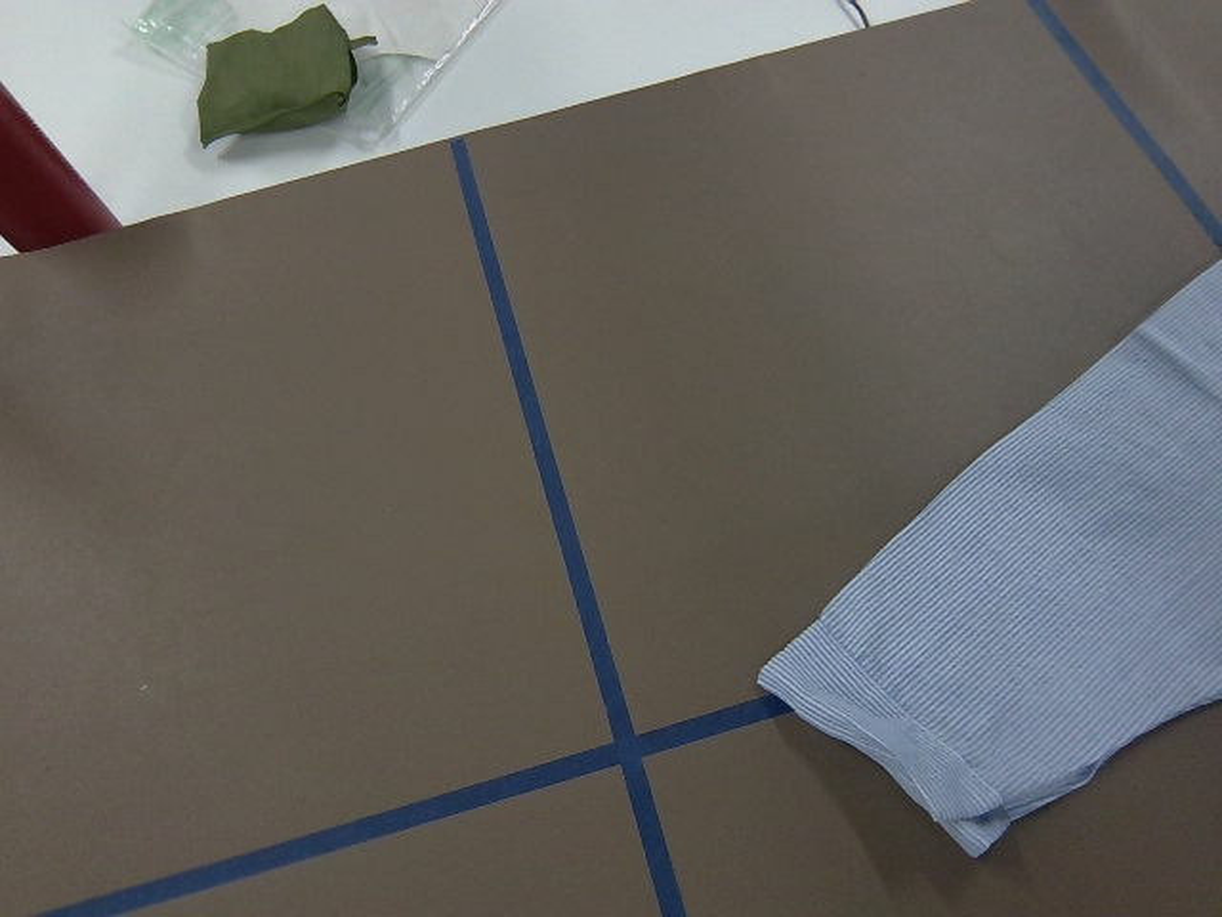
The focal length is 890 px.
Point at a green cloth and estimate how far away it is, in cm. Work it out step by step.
Position in the image: (287, 77)
Edge pixels: (197, 104), (351, 53)
Size in the image = √((351 - 197)² + (104 - 53)²) = 162 px
True size ≈ 12.0 cm
Distance = focal length · true size / size in the image = 890 · 12.0 / 162 = 65.9 cm
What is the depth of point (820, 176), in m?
0.540
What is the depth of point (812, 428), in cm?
46.8
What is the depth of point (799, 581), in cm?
43.4
